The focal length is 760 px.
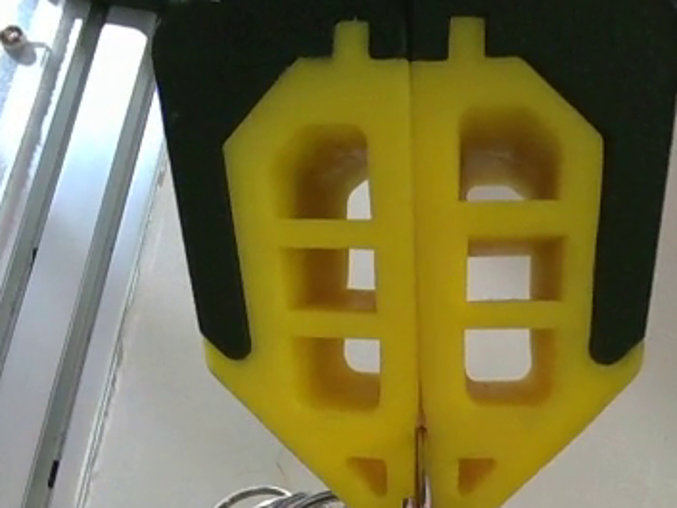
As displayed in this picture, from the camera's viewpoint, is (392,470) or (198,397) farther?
(198,397)

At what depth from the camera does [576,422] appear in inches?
3.35

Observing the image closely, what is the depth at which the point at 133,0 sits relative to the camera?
367 mm

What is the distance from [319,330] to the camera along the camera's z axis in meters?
0.087

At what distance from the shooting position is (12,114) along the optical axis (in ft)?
1.128

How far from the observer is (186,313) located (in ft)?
1.025

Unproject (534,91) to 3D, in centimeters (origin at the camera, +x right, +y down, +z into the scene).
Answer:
(2.0, -1.6, 7.5)

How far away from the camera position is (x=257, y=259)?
86mm

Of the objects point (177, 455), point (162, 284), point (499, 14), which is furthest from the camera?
point (162, 284)

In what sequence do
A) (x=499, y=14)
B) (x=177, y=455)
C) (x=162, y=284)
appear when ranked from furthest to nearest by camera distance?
(x=162, y=284), (x=177, y=455), (x=499, y=14)

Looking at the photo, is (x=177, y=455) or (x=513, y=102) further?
(x=177, y=455)

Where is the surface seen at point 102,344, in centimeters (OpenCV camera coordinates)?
(-9.3, 3.6, 30.7)

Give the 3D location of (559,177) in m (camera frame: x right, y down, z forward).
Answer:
(0.023, -0.008, 0.079)

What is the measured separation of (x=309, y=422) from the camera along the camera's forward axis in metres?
0.090

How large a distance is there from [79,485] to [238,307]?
22.9cm

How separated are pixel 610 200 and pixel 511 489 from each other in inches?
1.47

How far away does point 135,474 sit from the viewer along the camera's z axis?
0.287 metres

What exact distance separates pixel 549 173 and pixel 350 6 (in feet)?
0.089

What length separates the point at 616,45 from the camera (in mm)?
73

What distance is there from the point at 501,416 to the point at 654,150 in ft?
0.112

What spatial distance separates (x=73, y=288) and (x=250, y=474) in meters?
0.105

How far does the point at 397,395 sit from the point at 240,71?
0.130 ft

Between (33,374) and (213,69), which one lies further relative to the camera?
(33,374)
